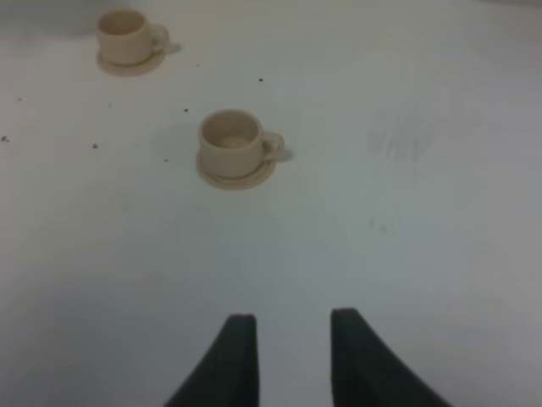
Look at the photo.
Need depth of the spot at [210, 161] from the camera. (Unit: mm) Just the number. 446
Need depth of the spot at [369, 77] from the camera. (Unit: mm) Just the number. 559
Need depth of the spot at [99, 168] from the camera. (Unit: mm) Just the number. 476
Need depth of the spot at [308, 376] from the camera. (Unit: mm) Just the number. 350
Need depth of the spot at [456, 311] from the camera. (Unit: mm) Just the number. 380
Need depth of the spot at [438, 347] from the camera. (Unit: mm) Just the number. 363
